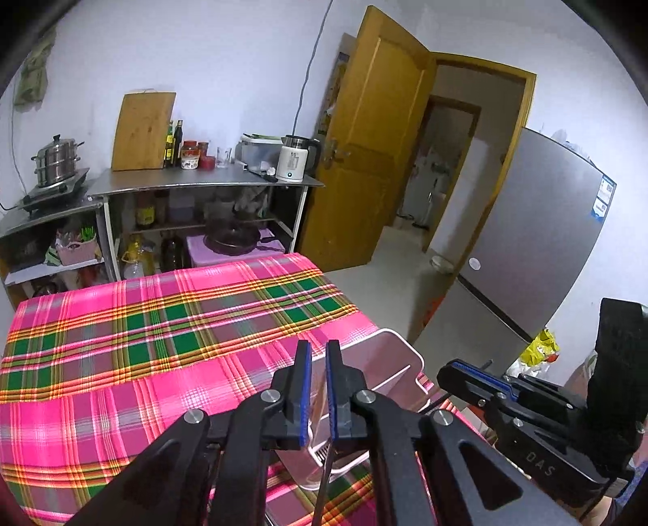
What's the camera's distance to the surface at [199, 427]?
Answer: Maybe 6.1cm.
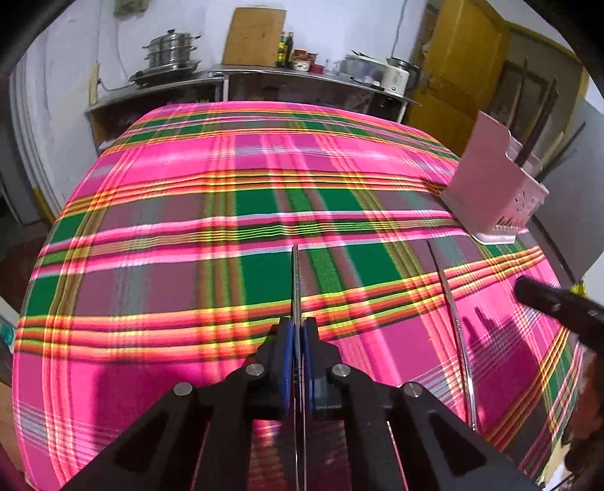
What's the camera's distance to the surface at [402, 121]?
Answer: Maybe 124.6cm.
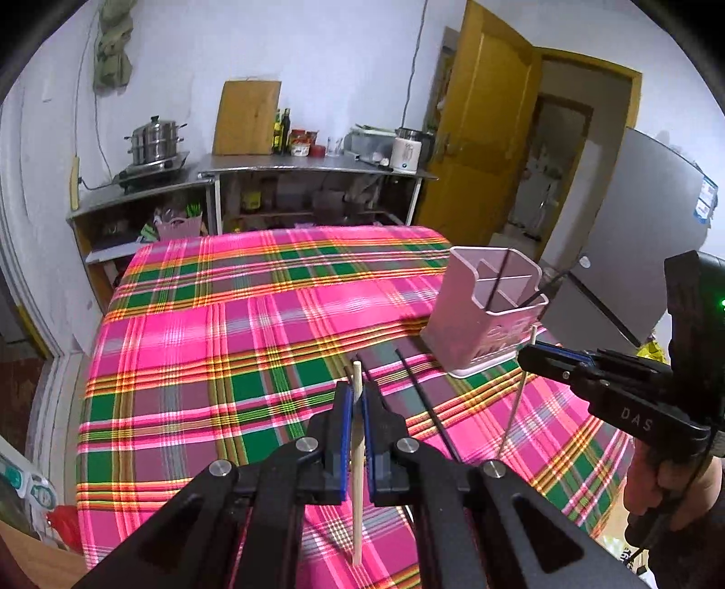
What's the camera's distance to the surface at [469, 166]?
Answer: Maybe 157.5cm.
